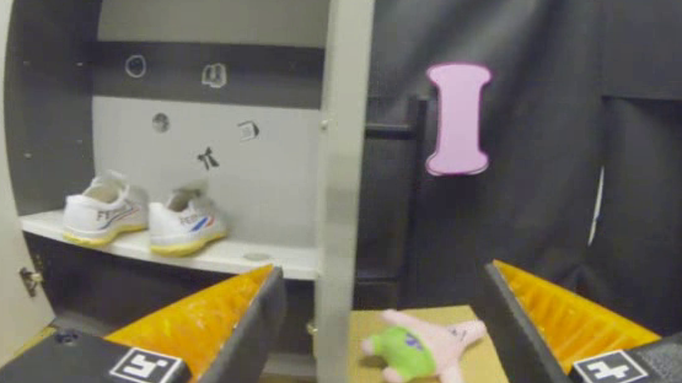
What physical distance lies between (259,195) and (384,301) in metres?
0.58

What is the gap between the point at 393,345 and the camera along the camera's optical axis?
0.72 meters

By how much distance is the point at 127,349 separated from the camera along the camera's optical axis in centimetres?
8.4

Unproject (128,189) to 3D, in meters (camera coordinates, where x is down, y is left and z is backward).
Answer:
(0.011, 0.319, -0.531)

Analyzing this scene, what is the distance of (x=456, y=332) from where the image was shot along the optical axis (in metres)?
0.78

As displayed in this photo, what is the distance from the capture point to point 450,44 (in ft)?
2.95

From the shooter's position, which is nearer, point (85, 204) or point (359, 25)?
point (359, 25)

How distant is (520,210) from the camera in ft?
3.31

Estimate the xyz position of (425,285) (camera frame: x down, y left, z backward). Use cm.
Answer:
(31.2, -23.3, -108.3)

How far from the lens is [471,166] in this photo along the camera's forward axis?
38.83 inches

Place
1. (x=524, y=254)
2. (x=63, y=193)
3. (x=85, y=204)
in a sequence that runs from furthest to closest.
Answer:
(x=524, y=254), (x=63, y=193), (x=85, y=204)

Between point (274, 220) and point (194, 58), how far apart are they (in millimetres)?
371

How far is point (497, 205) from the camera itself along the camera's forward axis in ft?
3.31

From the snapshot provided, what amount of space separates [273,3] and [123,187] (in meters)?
0.44

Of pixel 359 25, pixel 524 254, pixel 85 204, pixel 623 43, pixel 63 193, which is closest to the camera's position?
pixel 359 25

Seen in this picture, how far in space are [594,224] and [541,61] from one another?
1.853 ft

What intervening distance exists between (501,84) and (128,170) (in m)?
0.91

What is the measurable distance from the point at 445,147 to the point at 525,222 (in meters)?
0.34

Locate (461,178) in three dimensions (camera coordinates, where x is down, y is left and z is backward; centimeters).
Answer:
(-3.2, -31.2, -99.4)

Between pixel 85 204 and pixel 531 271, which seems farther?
pixel 531 271

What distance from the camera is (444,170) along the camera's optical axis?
39.09 inches

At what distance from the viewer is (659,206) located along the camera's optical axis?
717 millimetres
